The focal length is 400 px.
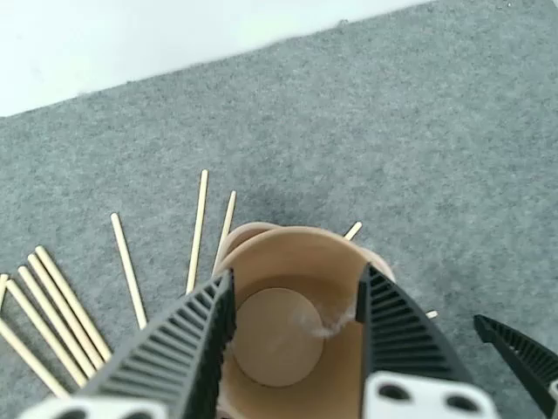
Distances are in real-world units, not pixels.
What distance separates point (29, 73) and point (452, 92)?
401mm

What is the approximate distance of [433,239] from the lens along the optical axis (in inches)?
13.09

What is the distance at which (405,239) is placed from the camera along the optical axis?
330 millimetres

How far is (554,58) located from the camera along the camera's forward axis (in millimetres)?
442

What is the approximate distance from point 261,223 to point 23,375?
19.0 cm

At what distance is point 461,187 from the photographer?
0.357m

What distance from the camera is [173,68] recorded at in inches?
15.11

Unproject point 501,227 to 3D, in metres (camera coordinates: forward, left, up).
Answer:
(0.344, -0.201, -0.019)

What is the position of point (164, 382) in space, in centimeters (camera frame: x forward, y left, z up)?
(8.1, 2.1, -3.6)

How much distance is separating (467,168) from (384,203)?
0.301 feet

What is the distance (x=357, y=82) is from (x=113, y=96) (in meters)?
0.231

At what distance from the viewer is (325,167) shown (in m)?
0.352

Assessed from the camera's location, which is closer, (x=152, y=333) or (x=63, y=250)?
(x=152, y=333)

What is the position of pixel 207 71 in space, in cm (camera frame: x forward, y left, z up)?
(37.8, 5.8, 12.7)

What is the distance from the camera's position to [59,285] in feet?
0.937

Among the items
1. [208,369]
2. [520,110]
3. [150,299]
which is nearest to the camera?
[208,369]

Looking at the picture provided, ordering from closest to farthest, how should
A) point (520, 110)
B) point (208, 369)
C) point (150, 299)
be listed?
point (208, 369), point (150, 299), point (520, 110)

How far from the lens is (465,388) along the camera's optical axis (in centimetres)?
7.3

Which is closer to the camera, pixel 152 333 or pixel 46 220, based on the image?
pixel 152 333

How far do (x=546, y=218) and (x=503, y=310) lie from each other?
102 millimetres

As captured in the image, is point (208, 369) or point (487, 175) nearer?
point (208, 369)

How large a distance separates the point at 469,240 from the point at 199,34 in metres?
0.309

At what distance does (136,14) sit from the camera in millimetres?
355
